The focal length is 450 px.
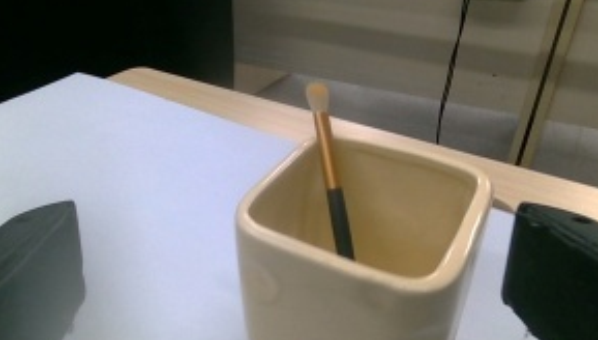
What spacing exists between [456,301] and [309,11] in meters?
1.553

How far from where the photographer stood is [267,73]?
2.119 metres

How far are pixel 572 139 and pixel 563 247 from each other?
1541 mm

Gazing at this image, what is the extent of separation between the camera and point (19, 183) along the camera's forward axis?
0.379 meters

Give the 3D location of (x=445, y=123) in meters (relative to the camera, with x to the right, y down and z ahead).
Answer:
(0.496, -0.157, 1.603)

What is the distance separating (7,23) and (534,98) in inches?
53.75

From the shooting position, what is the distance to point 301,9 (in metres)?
1.597

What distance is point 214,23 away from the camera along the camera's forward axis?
53.25 inches

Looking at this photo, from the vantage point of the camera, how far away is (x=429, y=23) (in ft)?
4.566

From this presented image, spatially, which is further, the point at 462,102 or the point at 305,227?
the point at 462,102

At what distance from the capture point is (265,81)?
2094 millimetres

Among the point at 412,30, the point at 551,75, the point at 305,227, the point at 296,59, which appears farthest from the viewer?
the point at 296,59

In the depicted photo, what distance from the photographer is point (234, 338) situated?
0.808ft

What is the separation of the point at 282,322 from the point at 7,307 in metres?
0.120

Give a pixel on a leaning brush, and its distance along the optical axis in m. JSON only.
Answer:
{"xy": [327, 177], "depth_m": 0.200}

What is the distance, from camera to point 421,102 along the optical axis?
1626mm

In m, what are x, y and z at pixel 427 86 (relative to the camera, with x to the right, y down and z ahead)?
(0.401, -0.264, 1.487)

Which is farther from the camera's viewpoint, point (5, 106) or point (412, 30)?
point (412, 30)
